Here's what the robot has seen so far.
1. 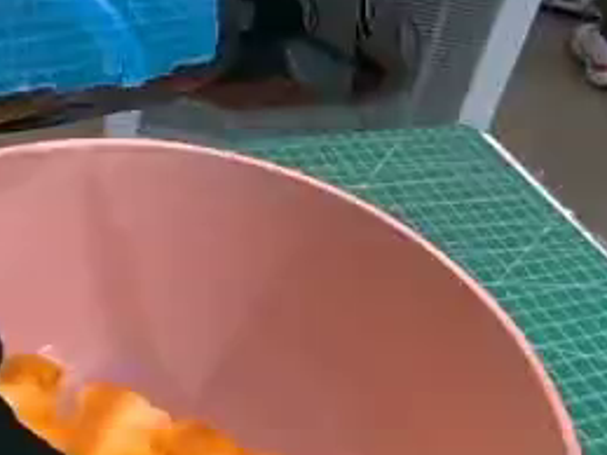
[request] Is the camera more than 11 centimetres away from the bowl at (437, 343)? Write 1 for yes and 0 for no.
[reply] 1
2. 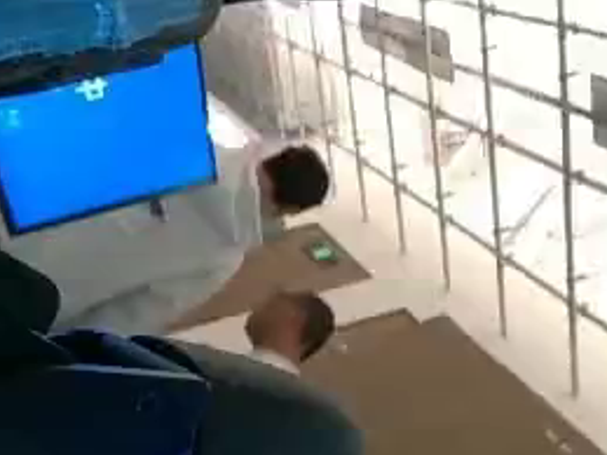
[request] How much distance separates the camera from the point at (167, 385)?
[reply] Roughly 7.6 centimetres.
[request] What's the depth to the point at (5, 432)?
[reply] Roughly 7.1 centimetres.
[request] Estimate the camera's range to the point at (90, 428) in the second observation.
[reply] Roughly 7.2 centimetres.
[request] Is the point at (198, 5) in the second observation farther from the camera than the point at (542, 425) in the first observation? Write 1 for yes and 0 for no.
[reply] 0
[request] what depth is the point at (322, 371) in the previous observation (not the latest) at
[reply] Roughly 28.5 centimetres.
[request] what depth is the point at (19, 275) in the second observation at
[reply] Roughly 7.8 centimetres.
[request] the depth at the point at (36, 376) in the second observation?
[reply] Roughly 7.3 centimetres.
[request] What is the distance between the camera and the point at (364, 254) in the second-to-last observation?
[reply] Roughly 27.8 centimetres.
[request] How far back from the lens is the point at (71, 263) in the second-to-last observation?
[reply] Roughly 27.5 centimetres.
